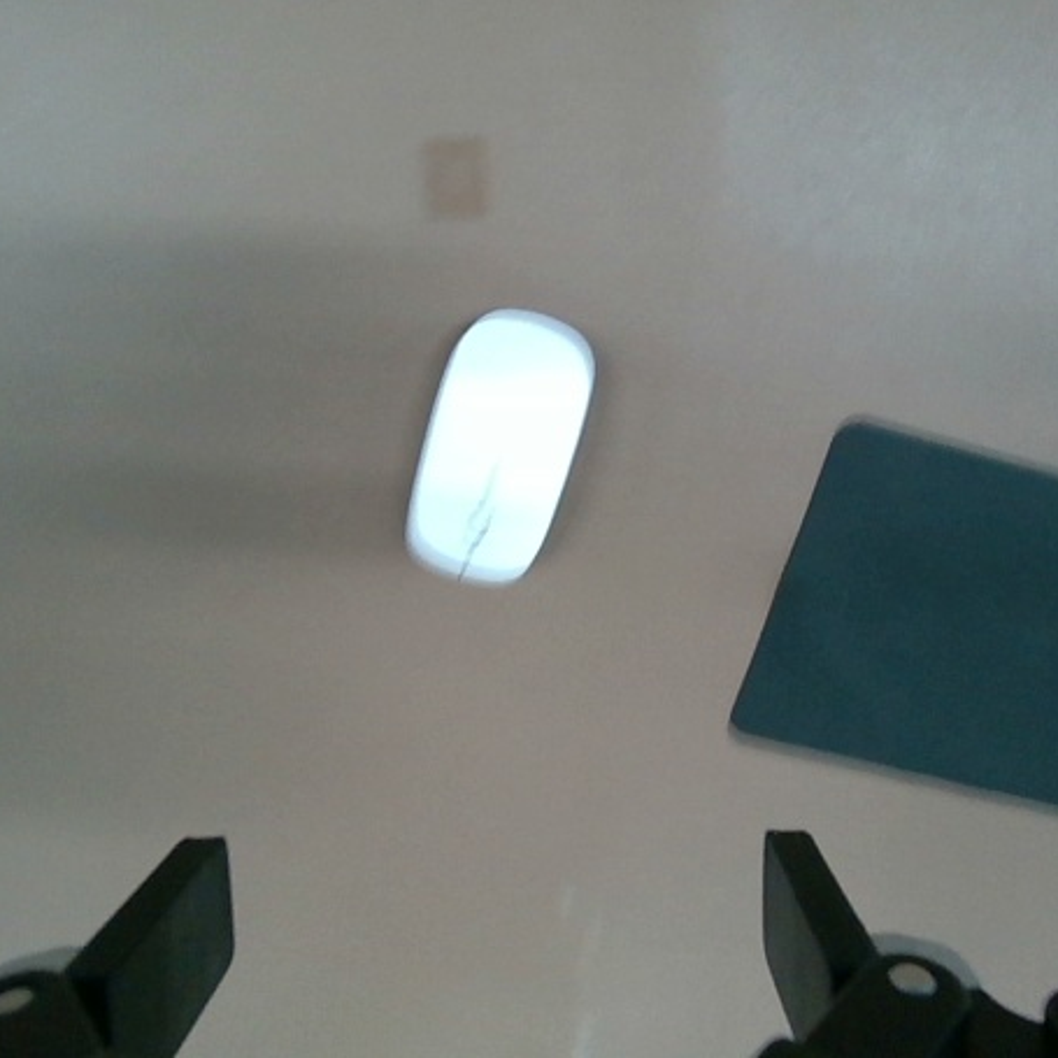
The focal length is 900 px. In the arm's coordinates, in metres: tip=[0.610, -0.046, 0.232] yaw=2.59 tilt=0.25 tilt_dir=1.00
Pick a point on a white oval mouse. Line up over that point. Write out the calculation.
White oval mouse: pixel (517, 382)
Where the gripper would land: (535, 477)
Gap right in the image ≈ -0.007 m
Gap up in the image ≈ 0.039 m
Image right, in the arm's axes = (cos(yaw), sin(yaw)) = (cos(2.59), sin(2.59)) = (-0.852, 0.524)
Image up, in the arm's axes = (-sin(yaw), cos(yaw)) = (-0.524, -0.852)
Move = gap right * image right + gap up * image up = -0.007 * (-0.852, 0.524) + 0.039 * (-0.524, -0.852) = (-0.014, -0.037) m
New position = tip + move = (0.610, -0.046) + (-0.014, -0.037) = (0.596, -0.083) m
Length of the move = sqrt((-0.014)^2 + (-0.037)^2) = 0.040 m
Lined up already (within 0.02 m)? 0.040 >= 0.02, so no
